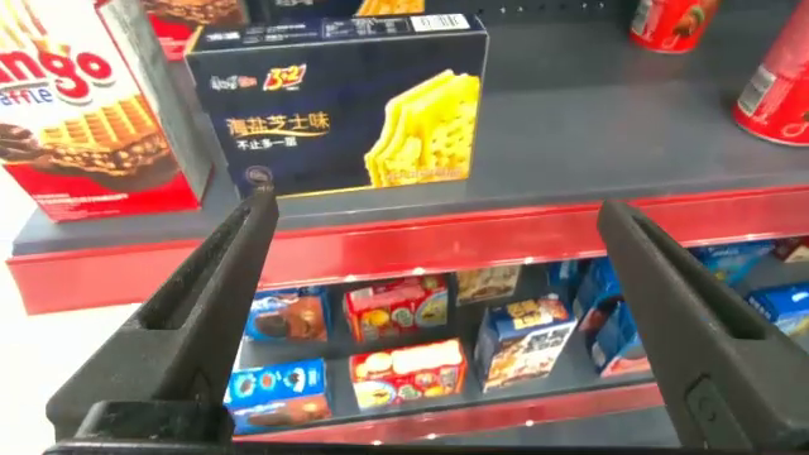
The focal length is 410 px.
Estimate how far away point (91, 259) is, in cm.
24.5
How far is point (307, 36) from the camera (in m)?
0.211
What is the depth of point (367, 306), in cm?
55.6
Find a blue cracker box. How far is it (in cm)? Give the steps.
Position in the image: (348, 108)
Opposite edges: (210, 114), (479, 92)
Apparent span = √((479 - 210)² + (114 - 92)²) = 270 px
Physical span ≈ 15.1 cm
Depth = focal length · physical span / apparent span = 410 · 15.1 / 270 = 22.9 cm
